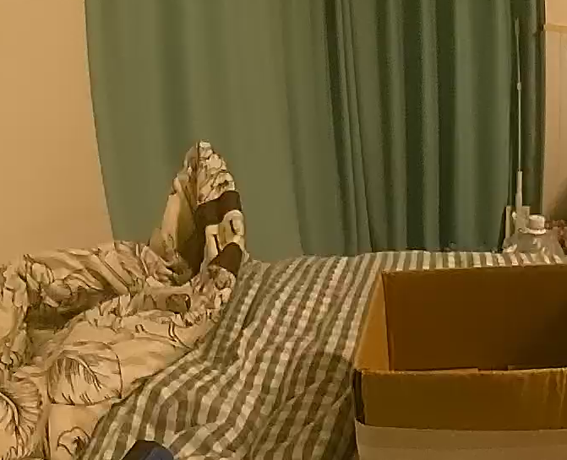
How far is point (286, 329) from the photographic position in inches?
23.03

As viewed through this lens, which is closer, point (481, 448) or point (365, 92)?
point (481, 448)

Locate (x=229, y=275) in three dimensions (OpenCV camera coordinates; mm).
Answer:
(-60, 49, 575)

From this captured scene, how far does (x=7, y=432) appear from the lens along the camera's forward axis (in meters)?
0.42

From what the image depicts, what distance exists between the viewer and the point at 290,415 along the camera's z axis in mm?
440

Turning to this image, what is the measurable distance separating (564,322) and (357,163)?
194.2 cm

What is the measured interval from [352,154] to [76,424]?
2.02m

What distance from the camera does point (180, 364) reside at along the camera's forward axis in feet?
1.67

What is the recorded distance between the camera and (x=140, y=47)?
39.48 inches

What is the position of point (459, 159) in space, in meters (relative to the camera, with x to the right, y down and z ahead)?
(0.758, -0.320, 2.180)

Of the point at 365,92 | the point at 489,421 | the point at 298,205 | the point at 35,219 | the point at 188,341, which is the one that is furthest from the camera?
the point at 365,92

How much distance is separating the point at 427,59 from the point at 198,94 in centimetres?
131.4

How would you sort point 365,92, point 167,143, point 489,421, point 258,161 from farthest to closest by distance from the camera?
point 365,92
point 258,161
point 167,143
point 489,421

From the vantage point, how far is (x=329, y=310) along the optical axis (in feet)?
2.03

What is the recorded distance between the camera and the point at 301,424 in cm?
42.4

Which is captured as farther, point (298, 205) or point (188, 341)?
point (298, 205)

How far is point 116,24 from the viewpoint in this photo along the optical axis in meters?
0.90

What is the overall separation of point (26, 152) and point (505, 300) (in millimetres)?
625

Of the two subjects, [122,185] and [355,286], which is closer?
[355,286]

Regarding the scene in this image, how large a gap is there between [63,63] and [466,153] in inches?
72.33

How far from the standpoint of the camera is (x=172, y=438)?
1.376 feet

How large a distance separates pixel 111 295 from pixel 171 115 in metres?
0.63

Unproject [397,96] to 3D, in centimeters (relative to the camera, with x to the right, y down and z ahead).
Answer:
(48.5, -60.1, 222.3)
